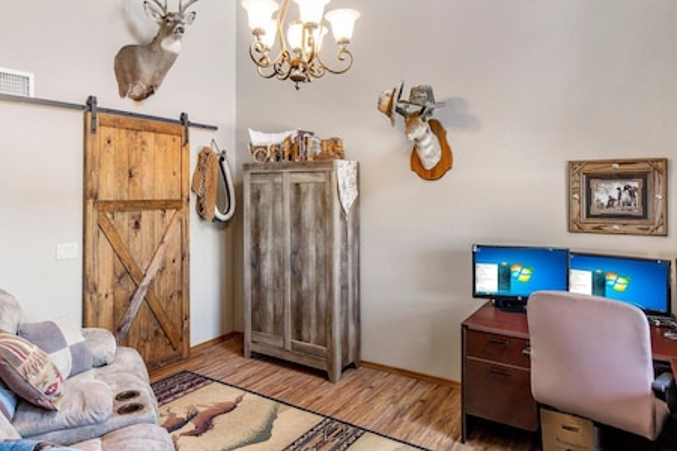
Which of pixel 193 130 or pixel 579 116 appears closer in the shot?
pixel 579 116

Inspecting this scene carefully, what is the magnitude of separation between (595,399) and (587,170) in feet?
5.49

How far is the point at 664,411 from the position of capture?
7.33 feet

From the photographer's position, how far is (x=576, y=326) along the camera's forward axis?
2.31m

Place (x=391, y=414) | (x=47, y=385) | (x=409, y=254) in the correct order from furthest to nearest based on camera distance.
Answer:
(x=409, y=254), (x=391, y=414), (x=47, y=385)

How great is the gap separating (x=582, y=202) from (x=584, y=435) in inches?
59.7

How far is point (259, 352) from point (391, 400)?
144 centimetres

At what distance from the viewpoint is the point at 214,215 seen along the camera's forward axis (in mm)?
4673

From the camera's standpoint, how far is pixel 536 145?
11.8 ft

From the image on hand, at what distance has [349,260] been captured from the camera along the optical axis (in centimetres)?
419

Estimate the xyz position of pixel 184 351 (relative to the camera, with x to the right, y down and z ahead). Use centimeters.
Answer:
(-147, 120, 442)

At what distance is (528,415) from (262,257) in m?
2.54

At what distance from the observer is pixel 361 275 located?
434 cm

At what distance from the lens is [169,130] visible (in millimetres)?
4296

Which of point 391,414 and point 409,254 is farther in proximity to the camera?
point 409,254

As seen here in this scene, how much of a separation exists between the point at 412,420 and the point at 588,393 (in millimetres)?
1339

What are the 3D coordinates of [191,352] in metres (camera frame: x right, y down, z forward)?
(-1.44, 1.25, 4.56)

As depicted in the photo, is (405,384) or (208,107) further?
(208,107)

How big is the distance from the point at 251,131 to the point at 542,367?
10.3 feet

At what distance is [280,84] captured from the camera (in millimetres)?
4725

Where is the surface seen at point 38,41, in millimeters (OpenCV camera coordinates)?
(-2135, -1303, 3373)

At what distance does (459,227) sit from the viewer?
3.87 m

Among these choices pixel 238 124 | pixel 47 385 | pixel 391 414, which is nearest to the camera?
pixel 47 385
